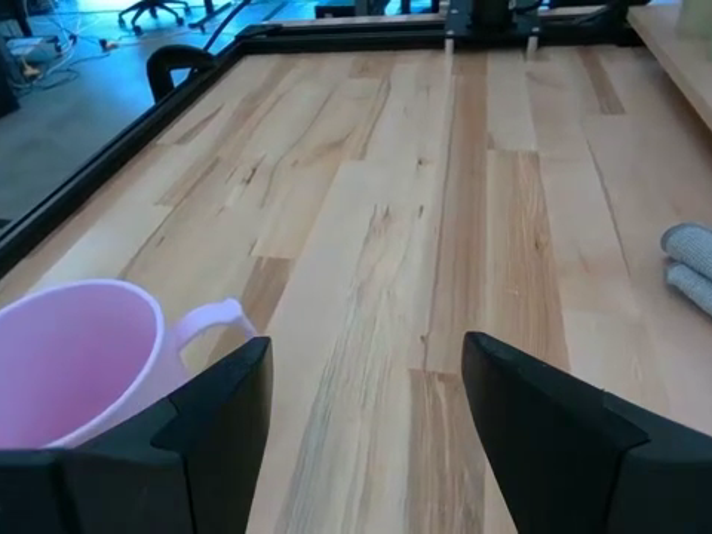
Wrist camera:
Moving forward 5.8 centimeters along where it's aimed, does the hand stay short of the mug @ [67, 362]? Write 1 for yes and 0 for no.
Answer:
1
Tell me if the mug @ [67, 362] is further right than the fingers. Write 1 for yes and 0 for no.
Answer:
0
